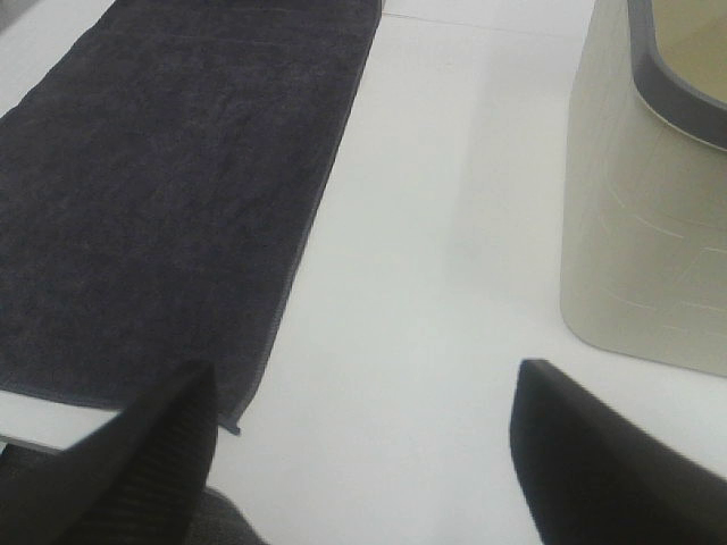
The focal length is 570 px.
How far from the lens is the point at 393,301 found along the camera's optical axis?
42.4 centimetres

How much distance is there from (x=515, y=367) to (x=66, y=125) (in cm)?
45.9

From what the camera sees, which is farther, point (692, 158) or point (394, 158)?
point (394, 158)

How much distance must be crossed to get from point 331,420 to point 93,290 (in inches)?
8.10

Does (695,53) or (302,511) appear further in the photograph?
(695,53)

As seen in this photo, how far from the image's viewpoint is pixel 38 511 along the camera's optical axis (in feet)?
0.22

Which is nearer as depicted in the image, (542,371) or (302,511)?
(542,371)

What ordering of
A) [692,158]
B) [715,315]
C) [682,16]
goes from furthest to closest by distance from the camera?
[682,16] > [715,315] > [692,158]

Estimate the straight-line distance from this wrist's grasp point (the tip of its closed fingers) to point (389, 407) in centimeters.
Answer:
26.1

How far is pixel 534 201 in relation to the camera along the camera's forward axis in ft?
1.61

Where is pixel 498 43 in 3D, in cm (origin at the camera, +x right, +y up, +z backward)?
(15.1, 23.6, -64.4)

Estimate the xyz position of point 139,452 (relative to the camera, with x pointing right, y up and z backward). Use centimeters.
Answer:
(-3.2, -2.9, -8.2)

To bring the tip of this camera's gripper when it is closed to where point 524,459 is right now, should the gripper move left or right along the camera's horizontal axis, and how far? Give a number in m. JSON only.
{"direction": "right", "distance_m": 0.032}

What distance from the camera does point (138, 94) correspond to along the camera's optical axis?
57.1 cm

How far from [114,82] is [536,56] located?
0.45 m

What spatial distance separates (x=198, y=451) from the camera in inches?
4.20

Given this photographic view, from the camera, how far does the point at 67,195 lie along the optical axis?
1.589ft

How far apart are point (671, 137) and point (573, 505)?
0.21 meters

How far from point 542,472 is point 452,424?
0.888 ft

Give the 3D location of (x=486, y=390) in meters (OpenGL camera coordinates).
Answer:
(0.082, -0.091, -0.380)

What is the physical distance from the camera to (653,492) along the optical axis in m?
0.07

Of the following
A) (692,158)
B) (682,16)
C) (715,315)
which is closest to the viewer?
(692,158)

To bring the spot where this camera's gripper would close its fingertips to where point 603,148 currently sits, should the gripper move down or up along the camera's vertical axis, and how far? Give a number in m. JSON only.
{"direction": "up", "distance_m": 0.093}

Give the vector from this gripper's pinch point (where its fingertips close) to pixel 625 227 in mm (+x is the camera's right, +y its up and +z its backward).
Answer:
(141, 45, -189)

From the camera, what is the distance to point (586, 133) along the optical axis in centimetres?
41.5

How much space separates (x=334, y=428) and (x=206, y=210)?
21.7 cm

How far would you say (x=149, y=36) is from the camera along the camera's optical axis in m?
0.64
